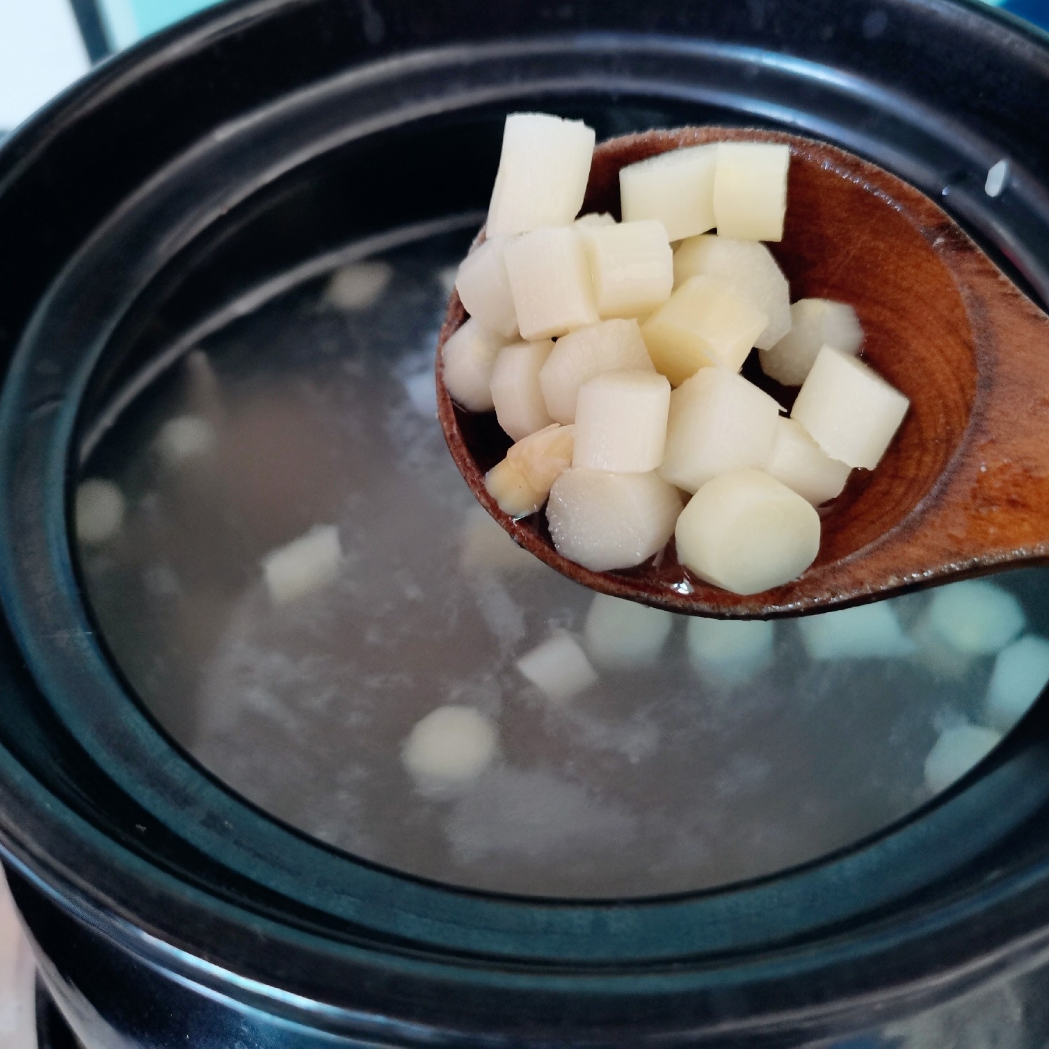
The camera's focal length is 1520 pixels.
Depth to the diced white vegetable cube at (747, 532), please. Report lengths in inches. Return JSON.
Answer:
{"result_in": 6.9}
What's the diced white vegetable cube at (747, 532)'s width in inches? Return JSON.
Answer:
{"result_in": 0.7}
